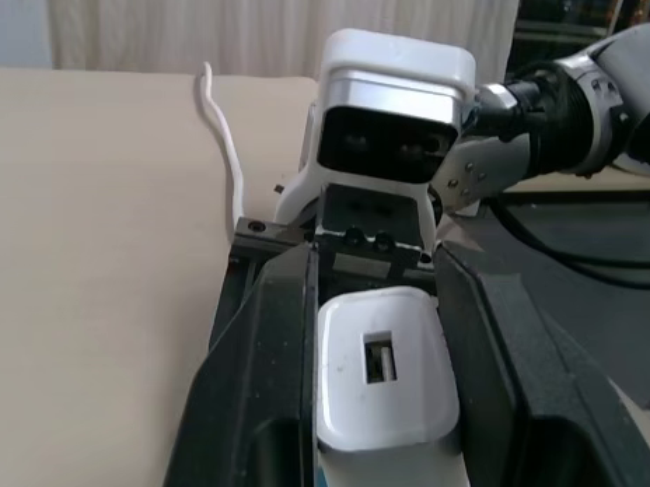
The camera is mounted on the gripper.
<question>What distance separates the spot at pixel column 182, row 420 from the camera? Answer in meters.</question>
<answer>0.06 m</answer>
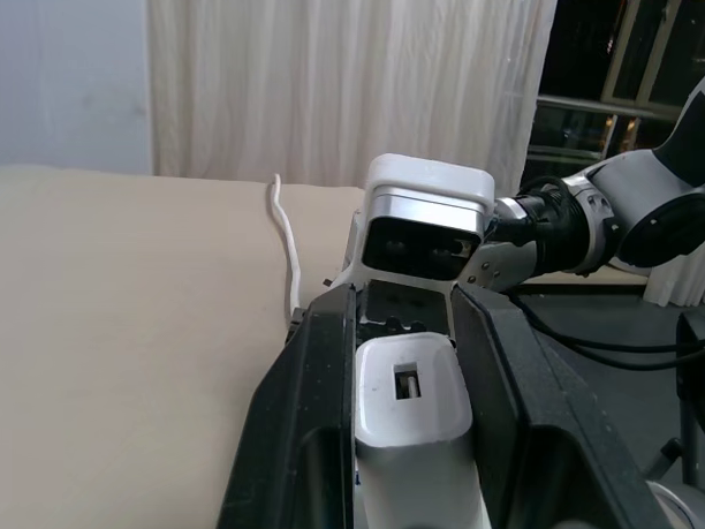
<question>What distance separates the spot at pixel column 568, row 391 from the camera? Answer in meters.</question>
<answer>0.06 m</answer>
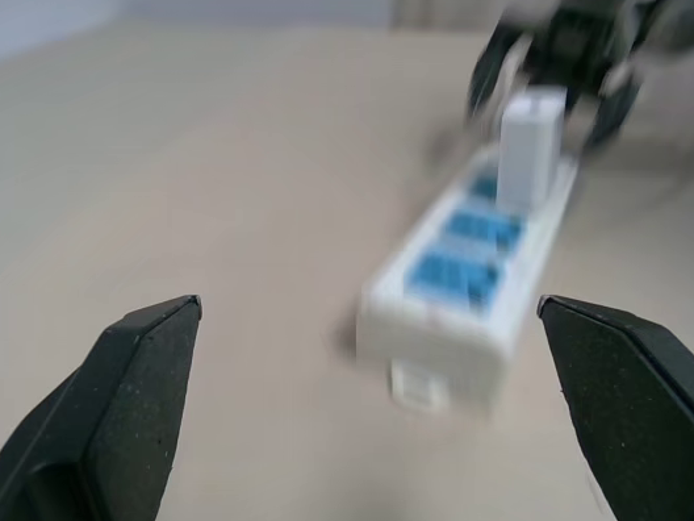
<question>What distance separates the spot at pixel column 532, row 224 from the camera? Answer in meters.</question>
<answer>0.24 m</answer>
